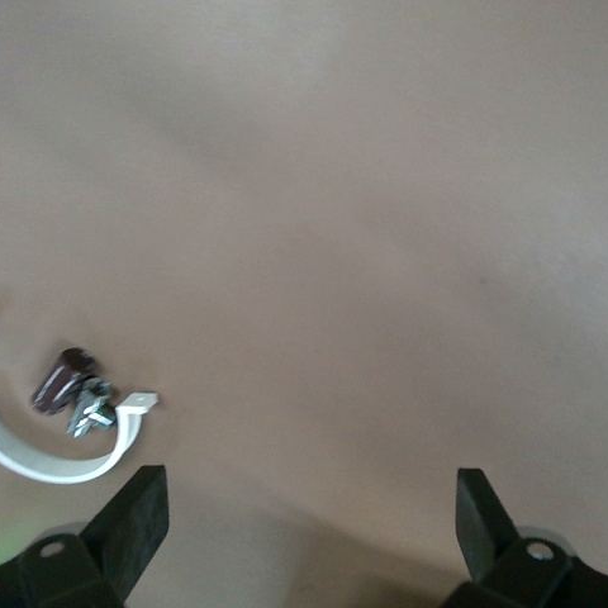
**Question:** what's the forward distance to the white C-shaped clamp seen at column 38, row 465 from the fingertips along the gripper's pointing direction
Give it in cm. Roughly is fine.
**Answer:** Approximately 30 cm.

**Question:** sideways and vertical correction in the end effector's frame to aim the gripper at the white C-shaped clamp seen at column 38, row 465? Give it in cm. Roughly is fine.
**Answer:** Move 29 cm to the left and 12 cm down.

